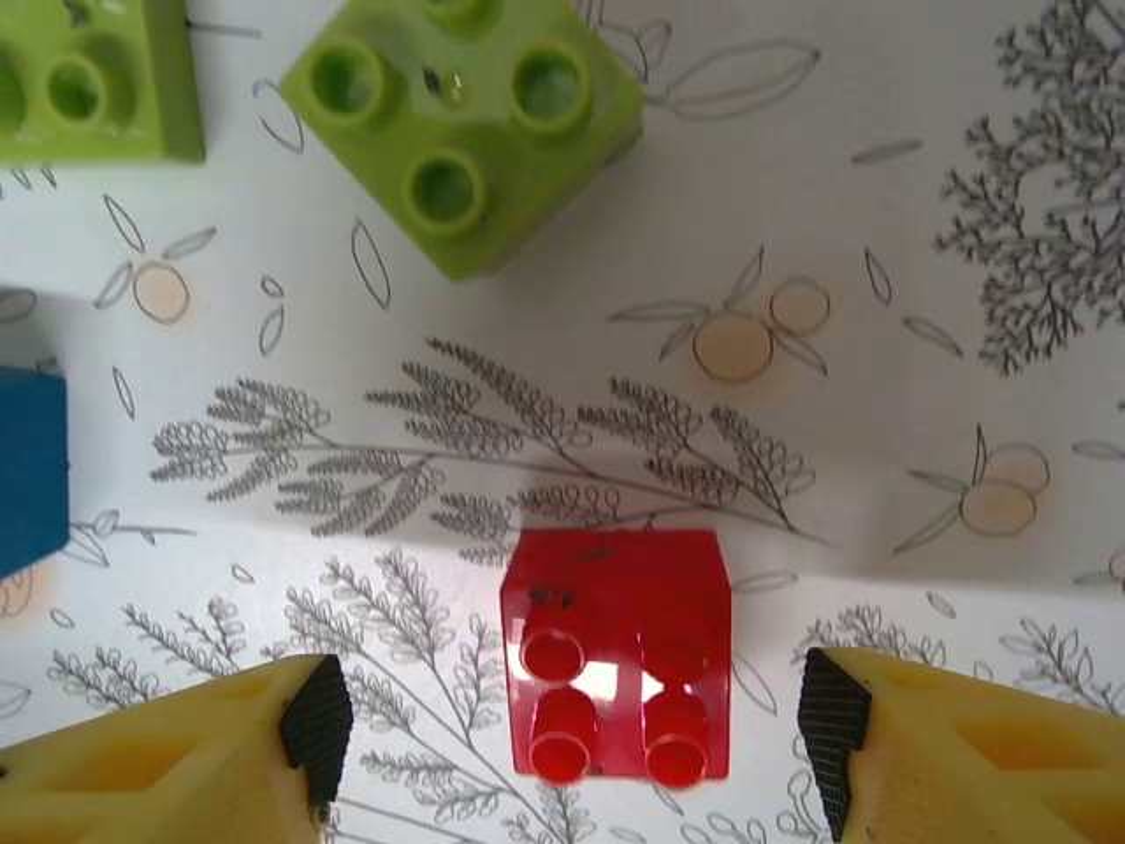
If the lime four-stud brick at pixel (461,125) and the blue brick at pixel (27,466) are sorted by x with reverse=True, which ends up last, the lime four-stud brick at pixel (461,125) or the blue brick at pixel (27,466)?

the blue brick

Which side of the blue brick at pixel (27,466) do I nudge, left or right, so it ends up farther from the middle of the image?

right

